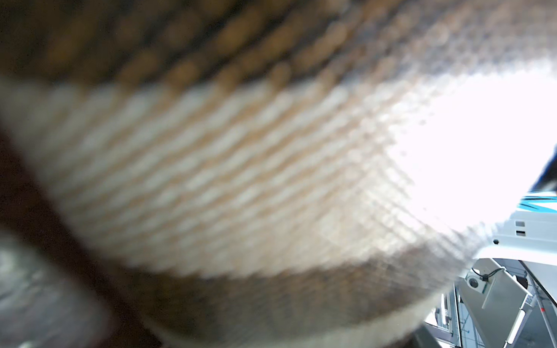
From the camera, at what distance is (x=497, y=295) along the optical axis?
0.681 meters

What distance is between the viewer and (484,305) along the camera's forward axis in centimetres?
71.4

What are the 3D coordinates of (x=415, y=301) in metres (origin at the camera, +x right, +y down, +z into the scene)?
(0.034, 0.029, 0.062)

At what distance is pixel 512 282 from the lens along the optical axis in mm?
645

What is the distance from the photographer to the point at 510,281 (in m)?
0.650

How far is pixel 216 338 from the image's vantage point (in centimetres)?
6.3

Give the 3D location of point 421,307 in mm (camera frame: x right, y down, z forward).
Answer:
(36, 31, 64)

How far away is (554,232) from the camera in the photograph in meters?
0.286

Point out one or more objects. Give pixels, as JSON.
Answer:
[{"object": "case", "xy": [254, 161]}]

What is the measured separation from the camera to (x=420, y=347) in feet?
0.226

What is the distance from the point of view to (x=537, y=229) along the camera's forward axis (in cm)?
30.1
